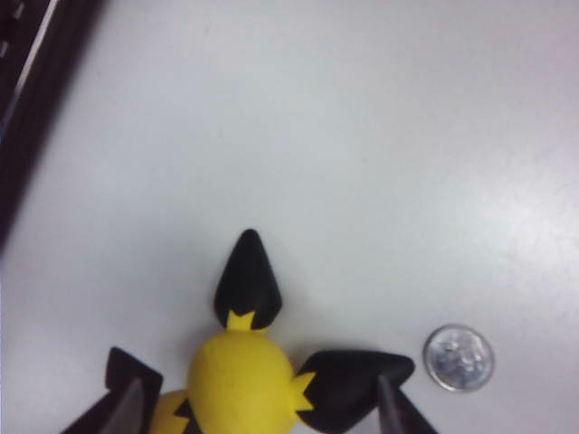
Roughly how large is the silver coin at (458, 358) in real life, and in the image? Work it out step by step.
Actual size: about 1.8 cm
Opposite edges: (440, 386), (476, 332)
Size in pixels = sqrt((476 - 440)^2 + (386 - 332)^2) = 65 px
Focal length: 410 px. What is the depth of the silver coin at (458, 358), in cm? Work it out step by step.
Distance = focal length * actual size / size in pixels = 410 * 1.8 / 65 = 11.4 cm
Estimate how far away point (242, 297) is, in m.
0.12
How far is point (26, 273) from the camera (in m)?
0.14
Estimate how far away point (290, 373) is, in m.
0.11
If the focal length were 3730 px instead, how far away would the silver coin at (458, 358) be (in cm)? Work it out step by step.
Distance = focal length * actual size / size in pixels = 3730 * 1.8 / 65 = 103.3 cm
